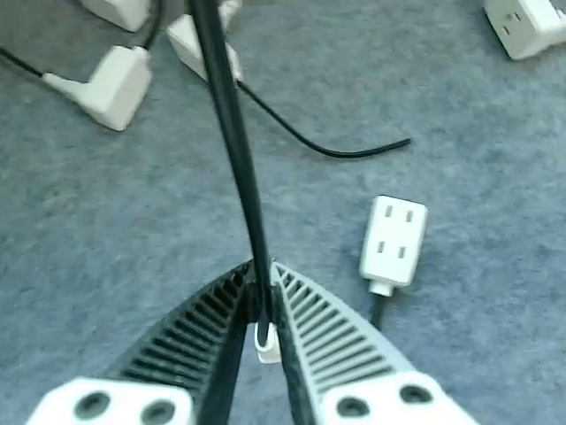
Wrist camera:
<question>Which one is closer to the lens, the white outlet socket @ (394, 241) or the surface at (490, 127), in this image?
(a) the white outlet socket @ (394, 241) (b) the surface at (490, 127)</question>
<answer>(a) the white outlet socket @ (394, 241)</answer>
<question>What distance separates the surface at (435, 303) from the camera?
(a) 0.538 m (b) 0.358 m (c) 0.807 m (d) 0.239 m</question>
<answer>(d) 0.239 m</answer>
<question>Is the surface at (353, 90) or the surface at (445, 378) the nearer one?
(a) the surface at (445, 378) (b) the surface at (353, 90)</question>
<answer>(a) the surface at (445, 378)</answer>
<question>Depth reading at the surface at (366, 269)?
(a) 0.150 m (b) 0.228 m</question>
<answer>(b) 0.228 m</answer>
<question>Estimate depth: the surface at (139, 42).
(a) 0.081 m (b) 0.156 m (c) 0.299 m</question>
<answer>(c) 0.299 m</answer>
